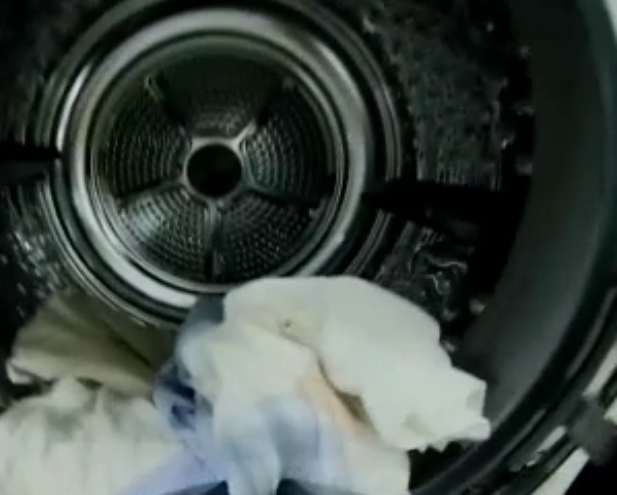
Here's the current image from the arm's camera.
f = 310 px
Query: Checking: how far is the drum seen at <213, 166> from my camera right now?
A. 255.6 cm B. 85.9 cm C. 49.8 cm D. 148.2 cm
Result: C. 49.8 cm
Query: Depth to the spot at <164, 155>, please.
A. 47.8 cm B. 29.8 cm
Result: A. 47.8 cm
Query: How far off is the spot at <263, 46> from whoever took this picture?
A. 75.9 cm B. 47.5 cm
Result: B. 47.5 cm
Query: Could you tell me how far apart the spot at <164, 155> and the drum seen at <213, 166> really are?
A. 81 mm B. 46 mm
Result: A. 81 mm
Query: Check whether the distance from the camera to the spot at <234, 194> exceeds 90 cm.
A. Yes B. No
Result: B. No
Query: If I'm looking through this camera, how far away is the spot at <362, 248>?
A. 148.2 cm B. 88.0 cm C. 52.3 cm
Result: C. 52.3 cm
